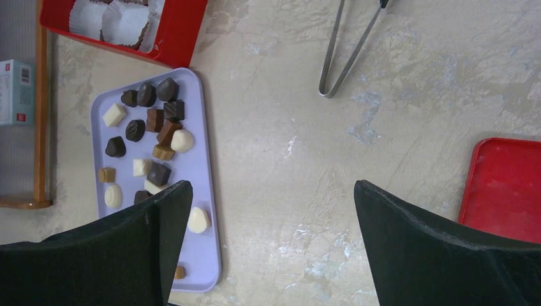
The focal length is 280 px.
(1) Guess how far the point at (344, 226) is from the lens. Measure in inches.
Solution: 12.3
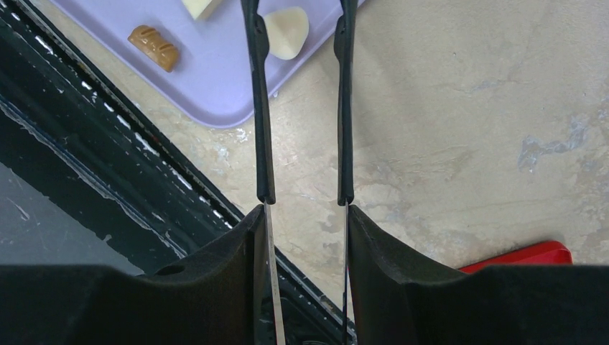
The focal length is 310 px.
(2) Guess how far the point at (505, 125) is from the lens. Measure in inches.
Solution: 10.3
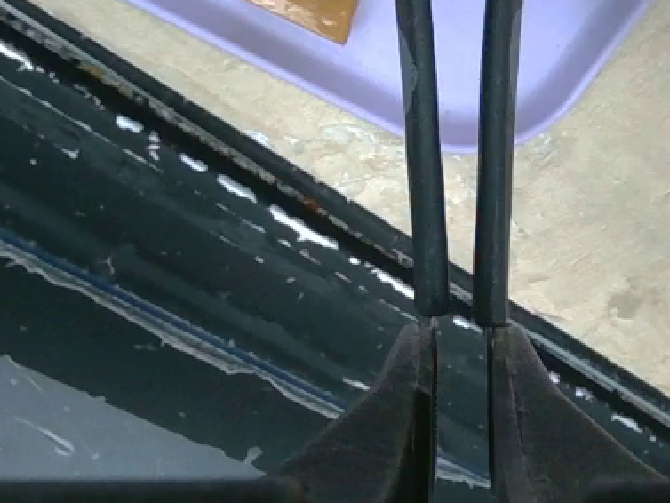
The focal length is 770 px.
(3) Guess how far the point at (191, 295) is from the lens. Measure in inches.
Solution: 10.9
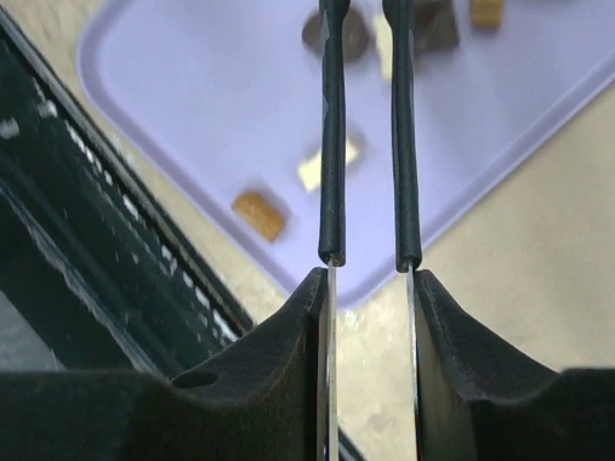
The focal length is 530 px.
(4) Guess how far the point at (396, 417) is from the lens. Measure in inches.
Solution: 13.5
